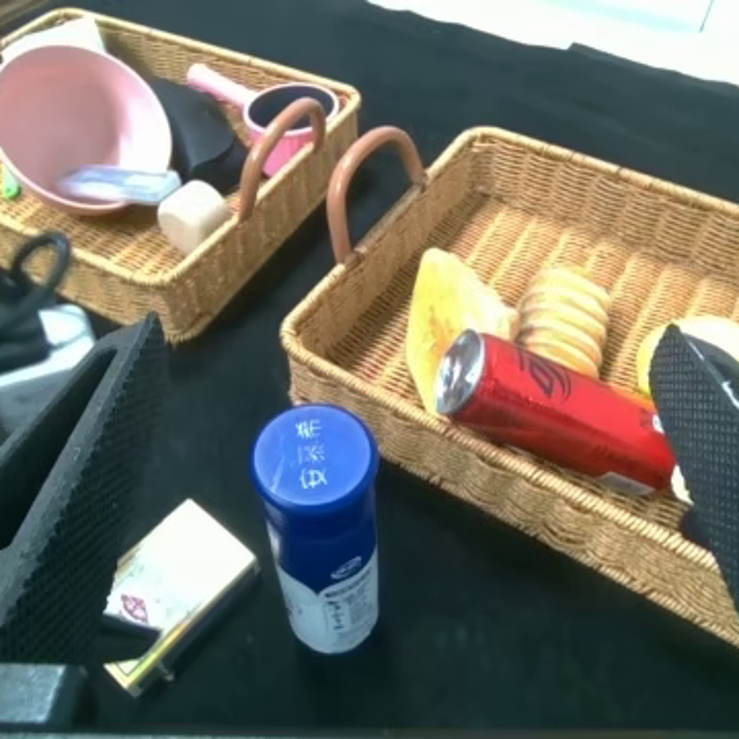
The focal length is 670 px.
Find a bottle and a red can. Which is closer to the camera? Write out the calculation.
Bottle: at (315, 448), depth ~ 25.5 cm
Red can: at (520, 399), depth ~ 36.4 cm
Comparison: 25.5 < 36.4
Answer: bottle
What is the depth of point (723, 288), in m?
0.54
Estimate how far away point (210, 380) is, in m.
0.50
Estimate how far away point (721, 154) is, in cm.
65.4
